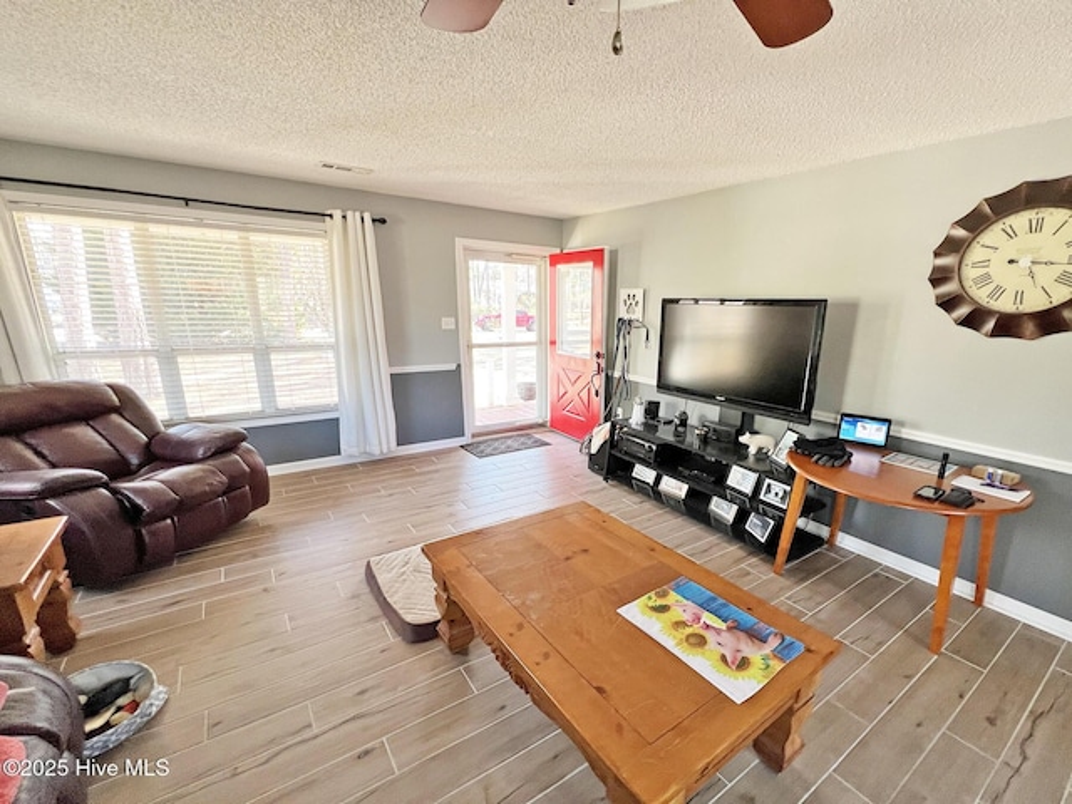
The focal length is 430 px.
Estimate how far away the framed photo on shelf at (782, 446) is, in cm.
257.8
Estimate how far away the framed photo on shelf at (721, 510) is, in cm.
266.4
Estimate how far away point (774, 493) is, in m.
2.438
